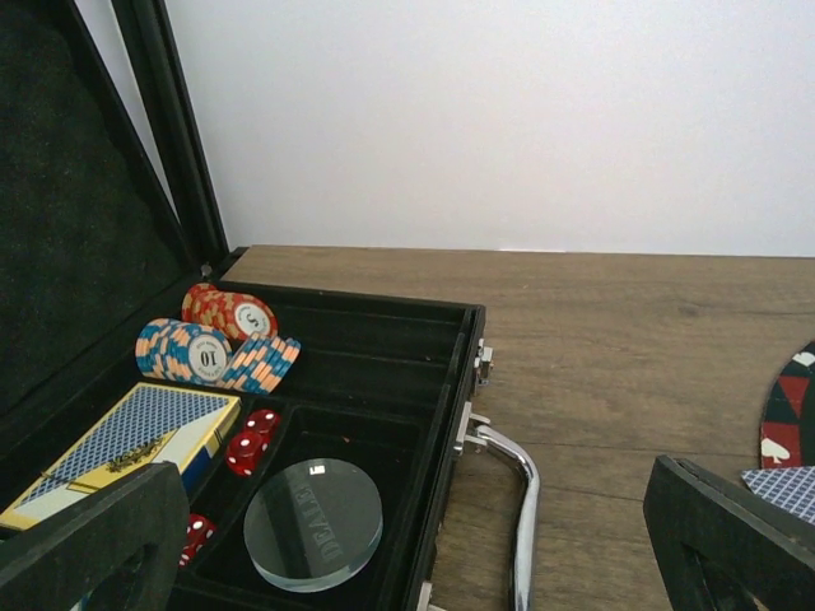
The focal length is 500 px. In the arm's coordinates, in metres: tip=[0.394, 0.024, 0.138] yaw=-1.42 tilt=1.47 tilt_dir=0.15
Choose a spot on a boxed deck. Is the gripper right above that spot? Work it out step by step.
Boxed deck: at (129, 439)
Spot straight below the gripper: below the picture
Offset right in the picture ≈ -0.143 m
Offset up in the picture ≈ 0.115 m
Picture right, in the arm's axes = (cos(yaw), sin(yaw)) = (cos(-1.42), sin(-1.42)) = (0.150, -0.989)
Picture up, in the arm's axes = (-sin(yaw), cos(yaw)) = (0.989, 0.150)
Move = offset right × picture right + offset up × picture up = -0.143 × (0.150, -0.989) + 0.115 × (0.989, 0.150) = (0.092, 0.159) m
New position = tip + move = (0.394, 0.024) + (0.092, 0.159) = (0.486, 0.183) m
Length of the move = √(0.092² + 0.159²) = 0.184 m
Lined up (within 0.02 m)? 0.184 ≥ 0.02, so no
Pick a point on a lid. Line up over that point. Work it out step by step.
Lid: at (77, 229)
Spot straight below the gripper: below the picture
Offset right in the picture ≈ -0.188 m
Offset up in the picture ≈ 0.196 m
Picture right, in the arm's axes = (cos(yaw), sin(yaw)) = (cos(-1.42), sin(-1.42)) = (0.150, -0.989)
Picture up, in the arm's axes = (-sin(yaw), cos(yaw)) = (0.989, 0.150)
Move = offset right × picture right + offset up × picture up = -0.188 × (0.150, -0.989) + 0.196 × (0.989, 0.150) = (0.166, 0.215) m
New position = tip + move = (0.394, 0.024) + (0.166, 0.215) = (0.560, 0.239) m
Length of the move = √(0.166² + 0.215²) = 0.272 m
Lined up to begin with (within 0.02 m)? 0.272 ≥ 0.02, so no
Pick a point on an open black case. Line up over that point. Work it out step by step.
Open black case: at (383, 320)
Spot straight below the gripper: below the picture
Offset right in the picture ≈ -0.021 m
Offset up in the picture ≈ 0.217 m
Picture right, in the arm's axes = (cos(yaw), sin(yaw)) = (cos(-1.42), sin(-1.42)) = (0.150, -0.989)
Picture up, in the arm's axes = (-sin(yaw), cos(yaw)) = (0.989, 0.150)
Move = offset right × picture right + offset up × picture up = -0.021 × (0.150, -0.989) + 0.217 × (0.989, 0.150) = (0.211, 0.053) m
New position = tip + move = (0.394, 0.024) + (0.211, 0.053) = (0.605, 0.077) m
Length of the move = √(0.211² + 0.053²) = 0.218 m
Lined up to begin with (within 0.02 m)? 0.218 ≥ 0.02, so no
